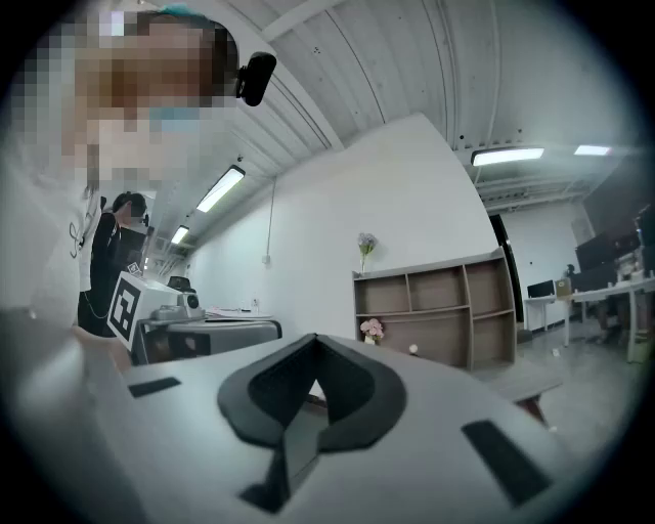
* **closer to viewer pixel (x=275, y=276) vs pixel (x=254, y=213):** Pixel (x=275, y=276)
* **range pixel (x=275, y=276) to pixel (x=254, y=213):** 112 centimeters
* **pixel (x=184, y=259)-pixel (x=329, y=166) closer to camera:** Pixel (x=329, y=166)
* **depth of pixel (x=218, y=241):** 257 centimeters
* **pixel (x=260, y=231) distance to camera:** 185 centimeters
